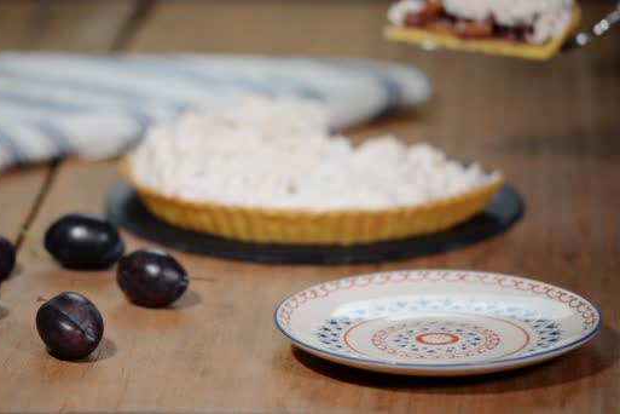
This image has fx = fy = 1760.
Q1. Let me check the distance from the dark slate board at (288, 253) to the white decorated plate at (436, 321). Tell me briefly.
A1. My estimate is 160 mm.

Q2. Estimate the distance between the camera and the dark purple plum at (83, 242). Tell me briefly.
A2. It's roughly 1098 mm from the lens.

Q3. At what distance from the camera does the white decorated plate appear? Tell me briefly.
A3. It's 990 mm away.

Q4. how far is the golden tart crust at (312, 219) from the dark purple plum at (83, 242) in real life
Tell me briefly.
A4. About 146 mm.

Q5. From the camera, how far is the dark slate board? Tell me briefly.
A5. About 1123 mm from the camera.

